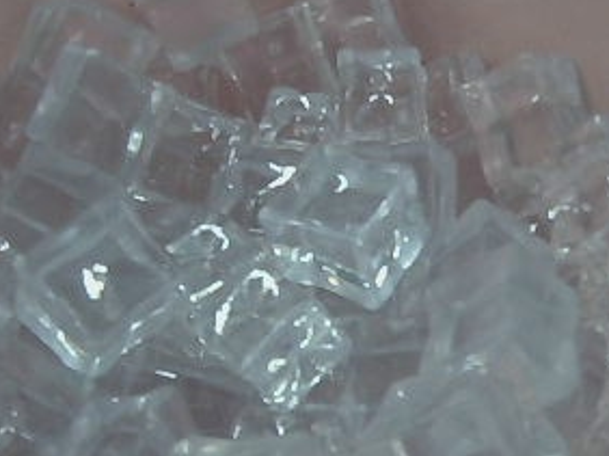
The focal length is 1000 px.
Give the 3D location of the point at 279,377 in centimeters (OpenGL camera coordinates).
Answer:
(-0.4, -2.7, -18.1)

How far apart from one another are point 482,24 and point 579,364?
0.309 feet

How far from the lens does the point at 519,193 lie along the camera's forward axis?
0.675ft

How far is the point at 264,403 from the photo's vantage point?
0.183 m

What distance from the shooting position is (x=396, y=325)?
0.186 metres

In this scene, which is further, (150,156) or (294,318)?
(150,156)

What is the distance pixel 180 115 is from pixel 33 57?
0.033 meters

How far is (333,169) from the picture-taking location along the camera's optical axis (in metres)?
0.195

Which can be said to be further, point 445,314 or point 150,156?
point 150,156

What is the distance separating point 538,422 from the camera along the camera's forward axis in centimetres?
15.7

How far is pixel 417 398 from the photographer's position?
16.2 centimetres

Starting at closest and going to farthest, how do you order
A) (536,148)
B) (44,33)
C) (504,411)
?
1. (504,411)
2. (536,148)
3. (44,33)

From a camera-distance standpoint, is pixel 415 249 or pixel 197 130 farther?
pixel 197 130

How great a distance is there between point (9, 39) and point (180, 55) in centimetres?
3.6

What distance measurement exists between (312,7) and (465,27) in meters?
0.036

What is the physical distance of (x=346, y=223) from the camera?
0.189 m

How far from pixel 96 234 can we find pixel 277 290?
34mm

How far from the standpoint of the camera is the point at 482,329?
0.170 metres

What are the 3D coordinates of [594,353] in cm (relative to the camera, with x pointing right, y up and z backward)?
(5.1, -2.2, -17.0)

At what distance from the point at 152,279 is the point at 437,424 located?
2.47 inches

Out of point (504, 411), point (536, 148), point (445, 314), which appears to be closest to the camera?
point (504, 411)

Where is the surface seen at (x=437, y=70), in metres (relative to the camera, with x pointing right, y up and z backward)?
(0.030, 0.036, -0.229)

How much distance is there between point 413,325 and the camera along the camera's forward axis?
0.185 metres
